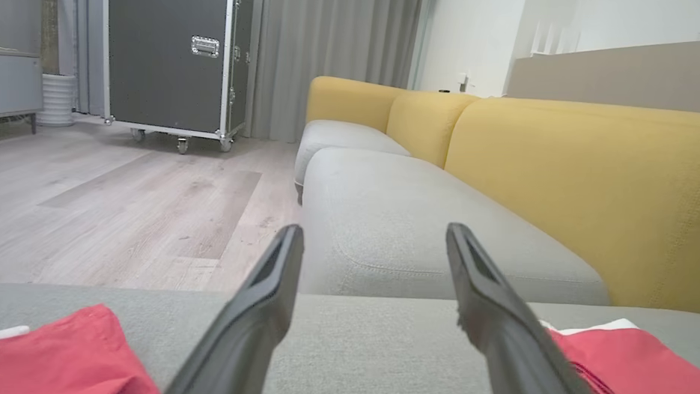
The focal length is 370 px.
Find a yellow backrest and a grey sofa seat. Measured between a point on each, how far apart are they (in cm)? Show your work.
Yellow backrest: pixel (662, 189), depth ~ 67.2 cm
Grey sofa seat: pixel (376, 393), depth ~ 27.2 cm
Gap in the image plane ~ 56.7 cm
Depth gap = 67.2 - 27.2 = 40.0 cm
Total distance = sqrt(gap in the image plane**2 + depth gap**2) = sqrt(56.7**2 + 40.0**2) = 69.4 cm
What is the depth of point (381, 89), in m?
2.712
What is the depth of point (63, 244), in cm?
108.1
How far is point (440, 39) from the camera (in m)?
2.790
